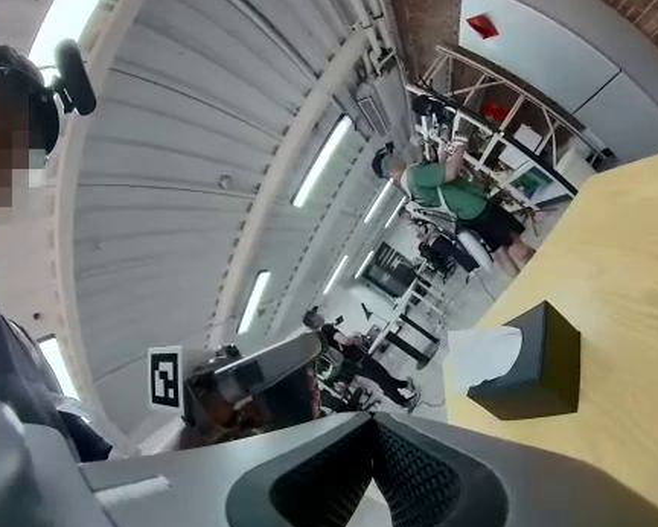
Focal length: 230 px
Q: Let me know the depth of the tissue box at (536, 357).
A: Looking through the camera, the tissue box at (536, 357) is about 0.15 m away.
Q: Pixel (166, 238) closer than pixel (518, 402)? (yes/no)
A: no
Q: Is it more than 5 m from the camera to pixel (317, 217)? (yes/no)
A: no
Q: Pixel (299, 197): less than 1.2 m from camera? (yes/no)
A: no
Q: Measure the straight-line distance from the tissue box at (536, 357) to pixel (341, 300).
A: Between the tissue box at (536, 357) and pixel (341, 300), the distance is 4.70 m.
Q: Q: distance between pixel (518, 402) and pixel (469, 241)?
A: The 3D distance between pixel (518, 402) and pixel (469, 241) comes to 1.54 m.
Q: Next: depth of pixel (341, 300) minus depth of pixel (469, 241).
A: The front-to-back separation from pixel (469, 241) back to pixel (341, 300) is 3.36 m.
